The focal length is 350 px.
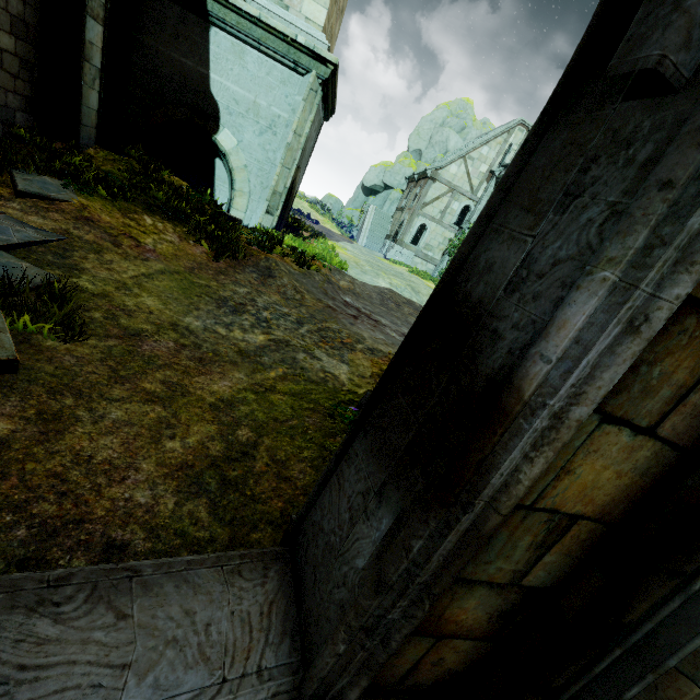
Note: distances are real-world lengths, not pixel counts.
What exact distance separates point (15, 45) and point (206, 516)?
931cm

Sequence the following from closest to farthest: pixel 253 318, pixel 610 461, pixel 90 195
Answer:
pixel 610 461
pixel 253 318
pixel 90 195

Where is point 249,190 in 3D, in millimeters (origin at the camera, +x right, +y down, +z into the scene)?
(-2917, -4639, 10203)

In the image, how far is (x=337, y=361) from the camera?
5500 mm

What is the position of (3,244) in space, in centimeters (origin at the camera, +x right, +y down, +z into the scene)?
(-410, -125, 415)

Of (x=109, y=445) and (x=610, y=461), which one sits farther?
(x=109, y=445)

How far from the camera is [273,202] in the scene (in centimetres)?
1030

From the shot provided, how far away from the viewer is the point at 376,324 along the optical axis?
28.8 ft

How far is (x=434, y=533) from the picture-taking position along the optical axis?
124 cm

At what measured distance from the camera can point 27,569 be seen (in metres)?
1.91

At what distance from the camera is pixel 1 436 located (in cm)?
238

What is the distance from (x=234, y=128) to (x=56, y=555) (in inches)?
417

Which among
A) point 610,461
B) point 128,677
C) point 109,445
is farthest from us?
point 109,445

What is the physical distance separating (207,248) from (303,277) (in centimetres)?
248

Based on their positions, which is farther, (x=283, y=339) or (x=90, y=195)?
(x=90, y=195)

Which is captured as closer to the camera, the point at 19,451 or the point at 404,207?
the point at 19,451

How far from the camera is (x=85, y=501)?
2.34m

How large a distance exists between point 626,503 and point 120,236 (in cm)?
708

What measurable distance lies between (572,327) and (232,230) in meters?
8.01

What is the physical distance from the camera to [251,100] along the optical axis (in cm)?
938

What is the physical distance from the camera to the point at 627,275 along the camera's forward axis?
0.92 meters

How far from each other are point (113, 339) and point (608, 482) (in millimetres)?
4394

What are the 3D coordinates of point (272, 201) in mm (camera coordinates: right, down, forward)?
(-2258, -4340, 10250)
